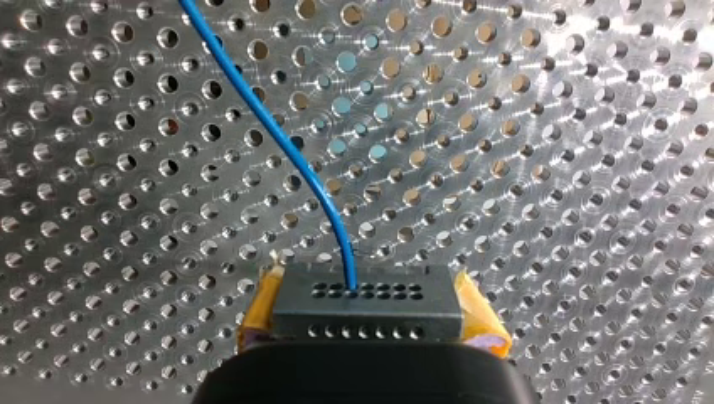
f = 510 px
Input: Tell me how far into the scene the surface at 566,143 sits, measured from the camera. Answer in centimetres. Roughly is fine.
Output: About 24cm from the camera.
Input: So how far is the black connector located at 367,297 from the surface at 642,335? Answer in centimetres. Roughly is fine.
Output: Just about 23cm.
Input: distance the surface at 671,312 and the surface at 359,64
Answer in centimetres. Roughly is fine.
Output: About 21cm, straight-line.
